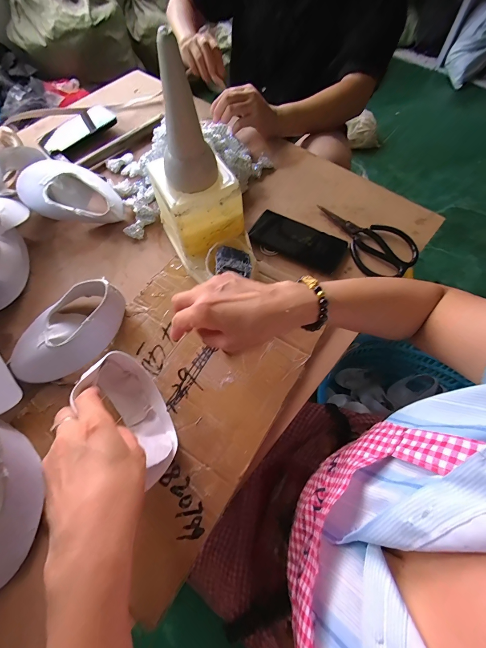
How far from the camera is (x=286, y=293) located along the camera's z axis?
0.279 m

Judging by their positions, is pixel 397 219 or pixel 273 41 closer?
pixel 397 219

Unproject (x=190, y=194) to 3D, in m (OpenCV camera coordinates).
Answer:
(-0.068, -0.167, 0.375)

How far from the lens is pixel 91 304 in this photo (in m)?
0.440

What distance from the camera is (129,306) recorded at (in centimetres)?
44.0

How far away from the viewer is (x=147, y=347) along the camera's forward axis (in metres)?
0.408

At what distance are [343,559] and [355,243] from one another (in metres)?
0.424

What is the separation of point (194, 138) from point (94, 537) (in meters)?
0.385

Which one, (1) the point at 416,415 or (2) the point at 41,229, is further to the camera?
(2) the point at 41,229

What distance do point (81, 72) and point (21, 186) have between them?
1.871 meters

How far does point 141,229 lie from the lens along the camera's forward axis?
50.3 cm

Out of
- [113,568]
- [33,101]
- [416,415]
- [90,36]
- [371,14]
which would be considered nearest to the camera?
[113,568]

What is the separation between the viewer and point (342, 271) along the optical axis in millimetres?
468

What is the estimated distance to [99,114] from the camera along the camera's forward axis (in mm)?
645

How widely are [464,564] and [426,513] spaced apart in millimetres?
27

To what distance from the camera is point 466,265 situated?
4.672 ft

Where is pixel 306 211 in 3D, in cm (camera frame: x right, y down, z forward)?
(11.5, -20.4, 52.5)

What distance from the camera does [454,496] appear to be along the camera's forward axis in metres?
0.171

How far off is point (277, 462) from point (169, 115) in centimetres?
52.7

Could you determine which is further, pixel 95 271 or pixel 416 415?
pixel 95 271

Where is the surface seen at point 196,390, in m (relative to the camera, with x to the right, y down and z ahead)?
(-0.061, 0.087, 0.382)

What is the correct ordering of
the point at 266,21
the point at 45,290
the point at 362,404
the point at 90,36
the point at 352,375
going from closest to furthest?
the point at 45,290 → the point at 266,21 → the point at 362,404 → the point at 352,375 → the point at 90,36

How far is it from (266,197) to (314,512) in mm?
499
